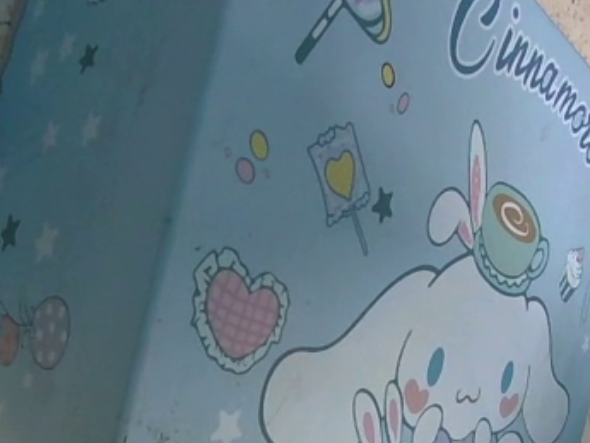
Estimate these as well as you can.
Let me check the distance from the point at (483, 113) to the lid seen at (295, 267). I need it in cm. Format: JSON
=> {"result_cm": 6}
What is the distance between the camera and the lid seen at (295, 267) in cm? Format: JSON
=> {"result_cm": 10}
What's the z-distance of the point at (448, 431) from the camera in cm? Format: JSON
=> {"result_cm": 14}
How far back from the lens is the point at (269, 187) in cm? Format: JSON
=> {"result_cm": 10}
Depth to the point at (548, 139), please. I need it in cm. Format: JSON
=> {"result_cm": 16}
Compute the depth of the point at (112, 135) in camera coordinates. I need it in cm. Format: JSON
=> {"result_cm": 10}
How far away from the viewer does the point at (483, 113) sit in cm? Format: JSON
=> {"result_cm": 14}
For this photo, is the point at (276, 45) or the point at (471, 358) closer to the camera? Format: JSON
=> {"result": "point at (276, 45)"}
